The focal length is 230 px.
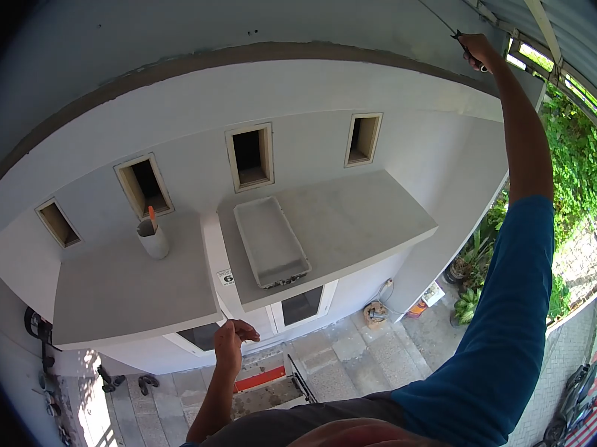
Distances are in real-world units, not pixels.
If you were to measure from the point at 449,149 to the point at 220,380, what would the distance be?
1.492 m

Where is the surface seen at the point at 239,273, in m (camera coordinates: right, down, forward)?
(-0.171, 0.143, 0.634)

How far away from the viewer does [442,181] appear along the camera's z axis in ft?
4.219

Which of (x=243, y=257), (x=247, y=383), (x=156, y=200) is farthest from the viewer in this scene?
(x=247, y=383)

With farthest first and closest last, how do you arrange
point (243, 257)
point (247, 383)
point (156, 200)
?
point (247, 383) > point (156, 200) > point (243, 257)

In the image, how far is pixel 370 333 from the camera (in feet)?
8.086

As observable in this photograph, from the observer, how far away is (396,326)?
2518 millimetres

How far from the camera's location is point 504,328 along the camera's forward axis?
124mm

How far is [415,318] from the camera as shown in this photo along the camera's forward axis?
260.7 cm

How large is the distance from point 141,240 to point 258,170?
496 mm

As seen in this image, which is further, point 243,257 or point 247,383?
point 247,383

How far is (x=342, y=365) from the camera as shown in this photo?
221.6cm

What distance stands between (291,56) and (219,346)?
0.755 meters

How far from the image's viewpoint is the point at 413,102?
0.378 meters

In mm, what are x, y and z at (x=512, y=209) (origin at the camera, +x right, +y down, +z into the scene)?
(274, -17, 198)

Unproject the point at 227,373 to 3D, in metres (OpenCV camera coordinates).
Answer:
(-0.147, 0.297, 0.371)

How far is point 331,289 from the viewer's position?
183.1 centimetres

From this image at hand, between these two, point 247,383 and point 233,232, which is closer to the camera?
point 233,232

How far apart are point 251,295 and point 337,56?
759 mm

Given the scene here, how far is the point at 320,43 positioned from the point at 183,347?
2.265m

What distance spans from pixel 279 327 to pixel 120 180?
6.102 ft

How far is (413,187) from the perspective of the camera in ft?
3.867
